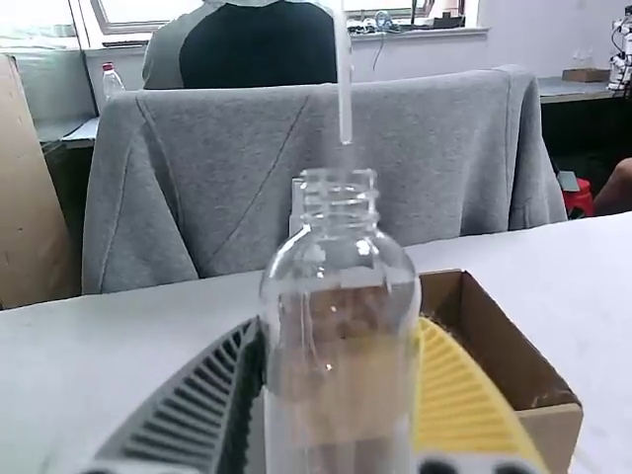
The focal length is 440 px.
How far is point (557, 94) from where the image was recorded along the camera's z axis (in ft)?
5.536

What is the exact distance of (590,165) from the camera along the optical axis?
1752 mm

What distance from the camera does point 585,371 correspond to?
0.329 m

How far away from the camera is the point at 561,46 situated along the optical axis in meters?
2.138

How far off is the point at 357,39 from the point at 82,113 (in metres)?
1.189

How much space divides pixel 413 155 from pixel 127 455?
458mm

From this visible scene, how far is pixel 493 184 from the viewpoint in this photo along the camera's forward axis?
551 millimetres

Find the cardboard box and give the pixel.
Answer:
(505,365)

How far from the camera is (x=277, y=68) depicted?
2.560 feet

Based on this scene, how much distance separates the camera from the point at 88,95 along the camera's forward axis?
5.720ft

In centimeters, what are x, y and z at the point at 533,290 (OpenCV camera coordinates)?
(21.2, 5.2, 43.8)

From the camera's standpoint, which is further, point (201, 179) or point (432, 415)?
point (201, 179)

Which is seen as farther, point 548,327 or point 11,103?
point 11,103

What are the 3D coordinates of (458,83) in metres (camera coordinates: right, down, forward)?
(0.153, -0.167, 0.486)

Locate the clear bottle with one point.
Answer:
(339, 326)

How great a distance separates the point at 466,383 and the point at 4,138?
1193 mm

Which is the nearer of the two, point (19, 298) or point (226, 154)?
point (226, 154)

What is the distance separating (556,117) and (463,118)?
5.006 ft

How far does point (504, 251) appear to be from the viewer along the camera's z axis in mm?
519
